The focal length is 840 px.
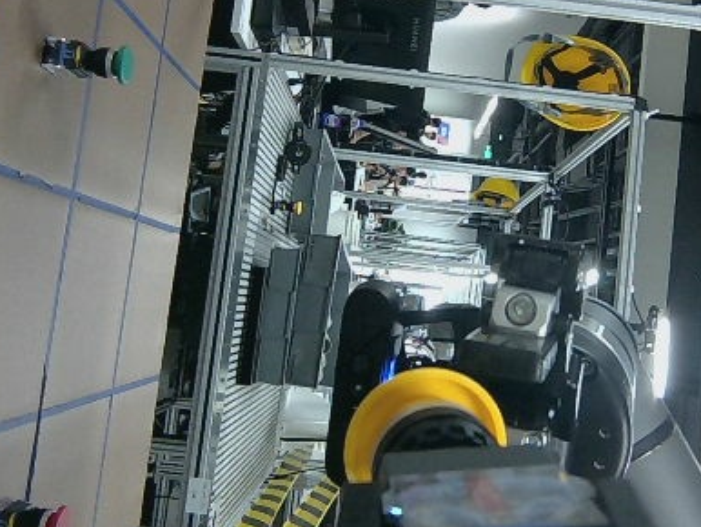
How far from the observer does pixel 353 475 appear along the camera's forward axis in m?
0.198

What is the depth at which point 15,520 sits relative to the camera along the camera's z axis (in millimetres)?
859

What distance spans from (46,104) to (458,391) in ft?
2.481

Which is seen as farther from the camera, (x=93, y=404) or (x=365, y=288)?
(x=93, y=404)

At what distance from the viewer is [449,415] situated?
189 millimetres

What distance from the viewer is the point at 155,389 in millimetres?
1395

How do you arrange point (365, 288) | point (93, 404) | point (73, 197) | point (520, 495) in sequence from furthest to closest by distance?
point (93, 404) > point (73, 197) > point (365, 288) > point (520, 495)

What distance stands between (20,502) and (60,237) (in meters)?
0.275

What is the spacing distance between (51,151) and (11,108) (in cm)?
10.0

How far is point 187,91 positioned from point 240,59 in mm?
488

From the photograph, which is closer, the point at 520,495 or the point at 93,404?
the point at 520,495

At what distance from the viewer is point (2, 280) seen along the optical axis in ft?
2.688

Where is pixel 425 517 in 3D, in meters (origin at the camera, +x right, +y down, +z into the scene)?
(0.012, 0.040, 0.135)

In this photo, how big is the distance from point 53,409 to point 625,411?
79.3cm

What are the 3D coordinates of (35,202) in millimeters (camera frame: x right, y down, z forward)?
(-311, -61, 861)

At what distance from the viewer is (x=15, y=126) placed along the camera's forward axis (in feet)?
2.617

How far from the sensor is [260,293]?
2025mm

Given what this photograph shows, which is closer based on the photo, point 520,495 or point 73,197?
point 520,495

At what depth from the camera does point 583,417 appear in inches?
11.93

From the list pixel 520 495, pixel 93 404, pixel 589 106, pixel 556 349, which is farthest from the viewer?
pixel 589 106

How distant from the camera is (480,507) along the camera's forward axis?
0.138 metres

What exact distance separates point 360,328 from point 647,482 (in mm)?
173

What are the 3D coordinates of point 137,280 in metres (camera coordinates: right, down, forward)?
(-0.301, 0.024, 1.227)
